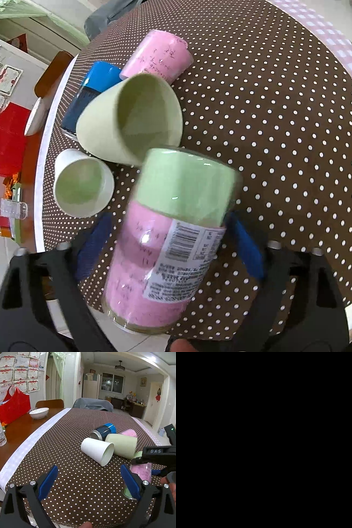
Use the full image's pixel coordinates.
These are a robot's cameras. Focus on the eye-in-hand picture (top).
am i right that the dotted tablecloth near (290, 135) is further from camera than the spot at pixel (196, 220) yes
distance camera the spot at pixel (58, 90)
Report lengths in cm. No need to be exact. About 46 cm.
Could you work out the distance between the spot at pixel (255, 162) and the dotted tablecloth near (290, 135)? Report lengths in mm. The distance is about 39 mm.
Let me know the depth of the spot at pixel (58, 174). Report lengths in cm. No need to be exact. Roughly 14 cm from the viewpoint.
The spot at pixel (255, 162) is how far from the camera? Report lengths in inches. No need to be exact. Around 5 in.
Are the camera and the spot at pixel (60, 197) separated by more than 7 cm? yes
